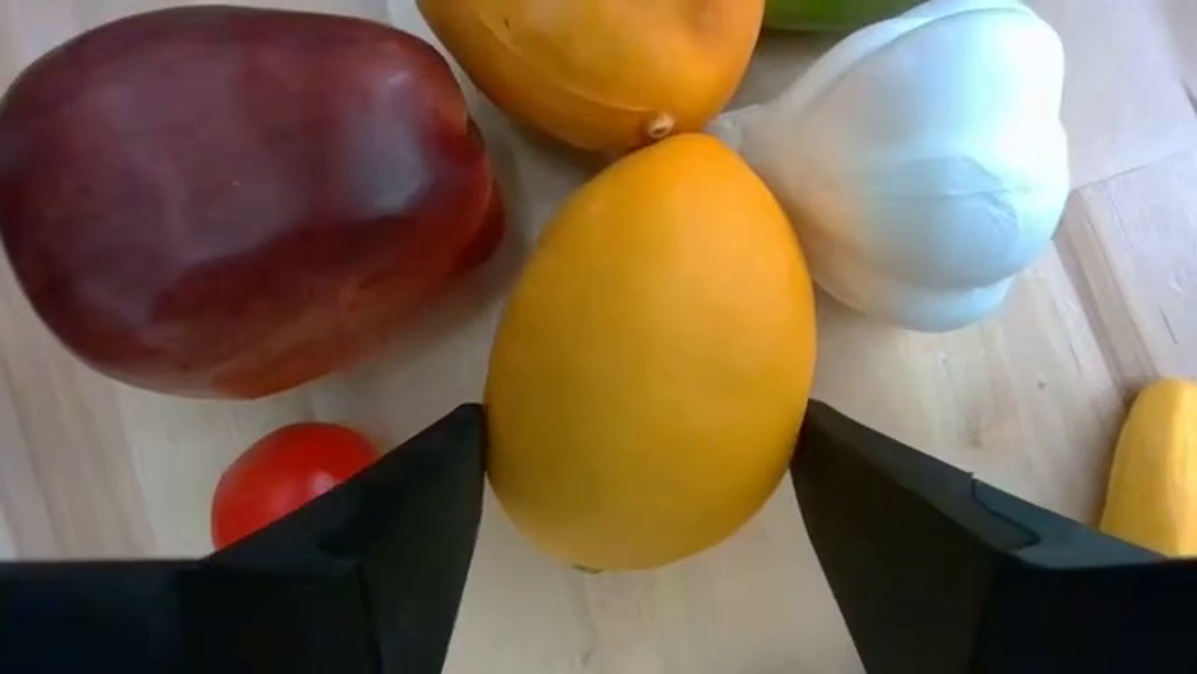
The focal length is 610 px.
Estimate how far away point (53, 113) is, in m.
0.085
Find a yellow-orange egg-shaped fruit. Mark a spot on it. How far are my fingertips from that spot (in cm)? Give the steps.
Where the fingertips would meet: pixel (655, 435), depth ≈ 10.9 cm
Yellow-orange egg-shaped fruit: pixel (655, 354), depth ≈ 8.8 cm
Ahead = object depth - fingertip depth = 8.8 - 10.9 = -2.1 cm
Right of the fingertips ≈ -0.2 cm
Down from the fingertips ≈ -1.5 cm
Straight-line distance = sqrt(ahead^2 + right^2 + down^2) = sqrt((-2.1)^2 + (-0.2)^2 + (-1.5)^2) = 2.6 cm
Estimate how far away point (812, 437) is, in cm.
10.1
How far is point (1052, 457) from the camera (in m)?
0.136
